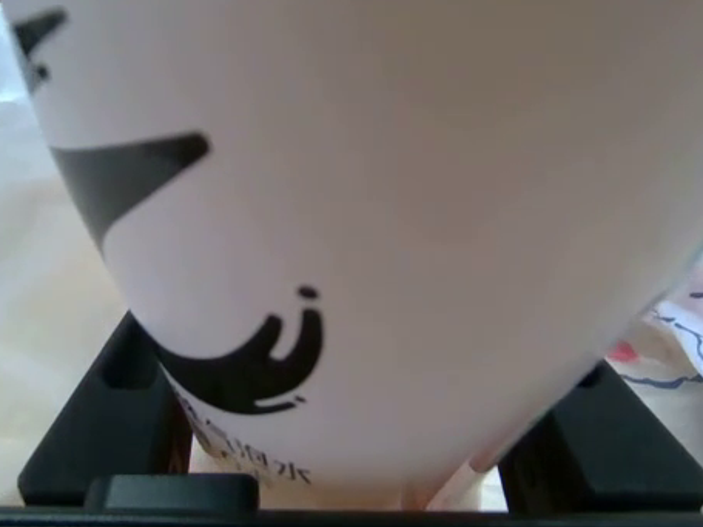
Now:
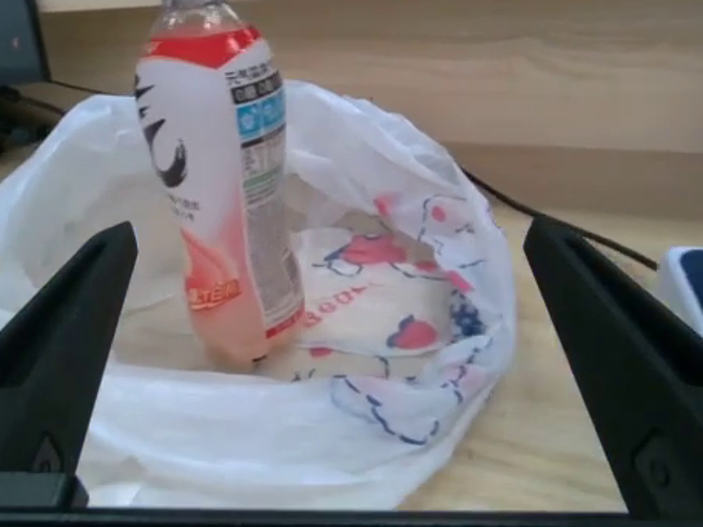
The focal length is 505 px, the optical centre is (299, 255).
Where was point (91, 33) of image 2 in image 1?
out of view
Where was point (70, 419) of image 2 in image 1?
on the gripper
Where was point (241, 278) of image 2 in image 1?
out of view
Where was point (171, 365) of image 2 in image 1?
out of view
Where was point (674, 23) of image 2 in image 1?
out of view
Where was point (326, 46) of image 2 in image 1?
out of view
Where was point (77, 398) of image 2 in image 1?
on the gripper
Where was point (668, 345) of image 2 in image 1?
on the gripper
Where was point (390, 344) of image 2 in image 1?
out of view
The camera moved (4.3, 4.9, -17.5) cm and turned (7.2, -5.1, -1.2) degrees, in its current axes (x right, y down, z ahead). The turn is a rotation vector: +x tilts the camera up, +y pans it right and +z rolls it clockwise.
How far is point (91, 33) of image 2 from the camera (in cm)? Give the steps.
In image 1: out of view, so can't triangulate
Depth by eye: about 57.2 cm
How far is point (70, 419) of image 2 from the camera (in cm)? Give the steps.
In image 1: it moves with the camera, so can't triangulate
Depth by eye: about 8.4 cm
